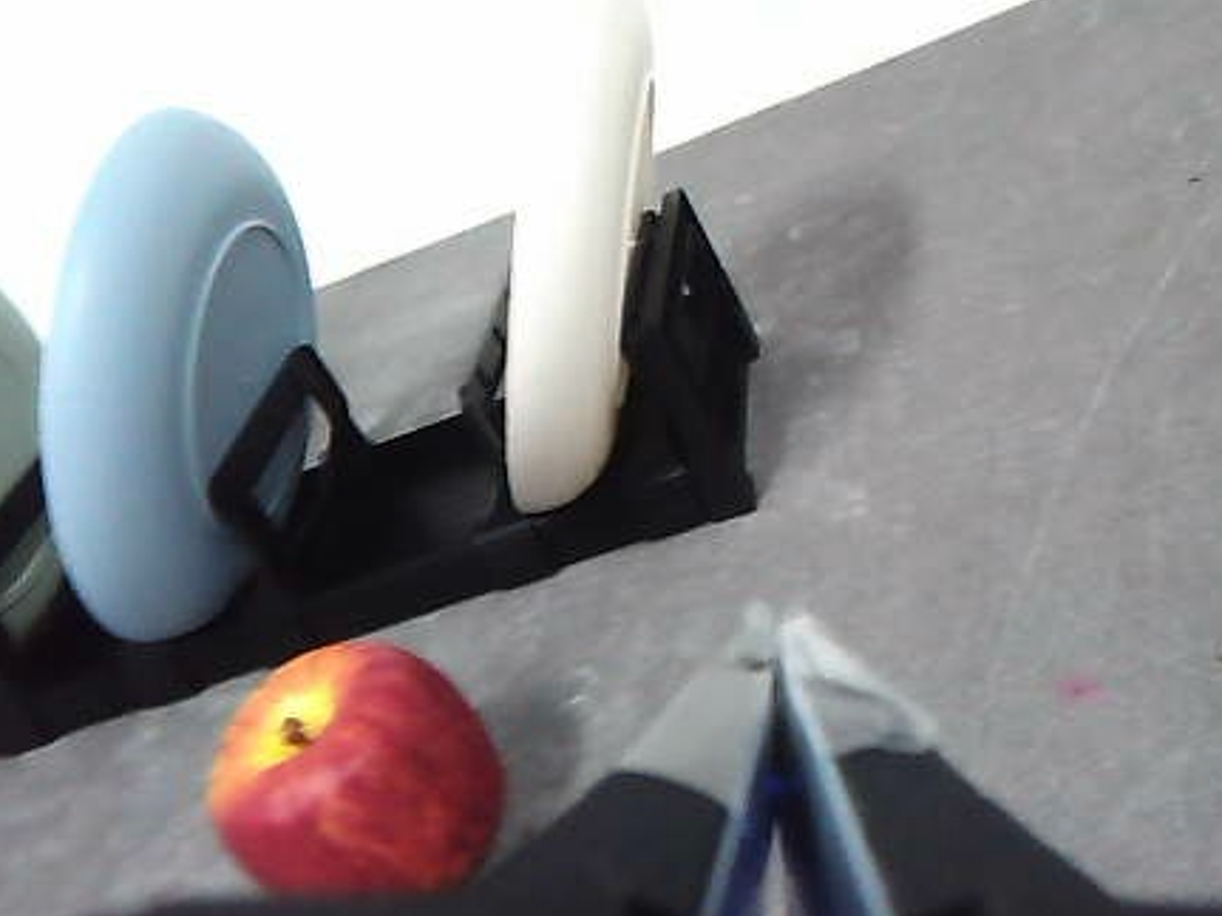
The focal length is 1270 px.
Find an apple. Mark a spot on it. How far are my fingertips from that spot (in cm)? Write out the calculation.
Where the fingertips would meet: pixel (778, 651), depth: about 13.4 cm
Apple: pixel (355, 769), depth: about 32.2 cm
Ahead = object depth - fingertip depth = 32.2 - 13.4 = 18.8 cm
Right of the fingertips: about -10.6 cm
Down from the fingertips: about 6.6 cm
Total distance = sqrt(ahead^2 + right^2 + down^2) = sqrt(18.8^2 + (-10.6)^2 + 6.6^2) = 22.6 cm
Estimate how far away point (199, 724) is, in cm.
47.6
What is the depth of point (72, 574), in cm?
41.5
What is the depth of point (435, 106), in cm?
78.7
